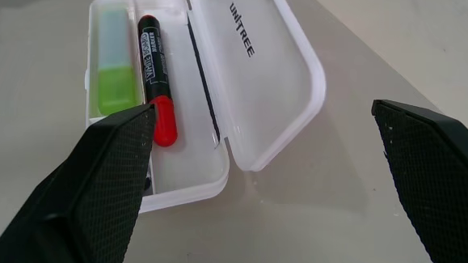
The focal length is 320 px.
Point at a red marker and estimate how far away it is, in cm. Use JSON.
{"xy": [153, 77], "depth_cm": 25.3}
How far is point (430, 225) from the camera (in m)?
0.073
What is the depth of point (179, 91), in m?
0.270
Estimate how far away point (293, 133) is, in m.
0.162
